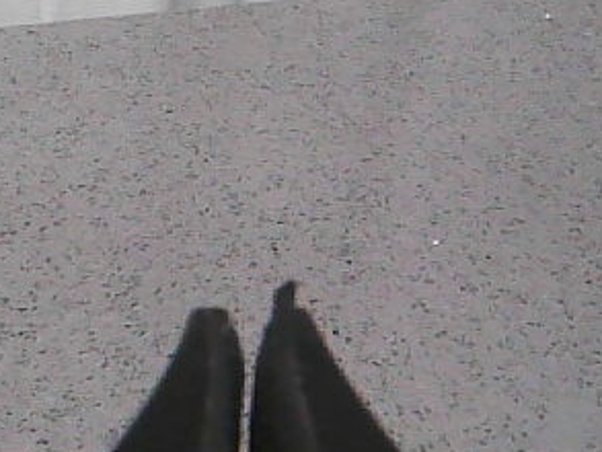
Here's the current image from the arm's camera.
I need to know which is nearer the camera, the spot at (296, 31) or the spot at (105, 327).
1. the spot at (105, 327)
2. the spot at (296, 31)
1. the spot at (105, 327)

Can you measure the spot at (354, 202) to the spot at (296, 31)?
1. 135 millimeters
2. 33 millimeters
3. 274 millimeters
4. 67 millimeters
1. 135 millimeters

Between the spot at (547, 317) and the spot at (586, 114), which is further from where the shot was taken?
1. the spot at (586, 114)
2. the spot at (547, 317)
1. the spot at (586, 114)

Distance, the spot at (547, 317) to the spot at (105, 327)?
1. 255 millimeters
2. 100 millimeters
3. 160 millimeters
4. 63 millimeters
3. 160 millimeters

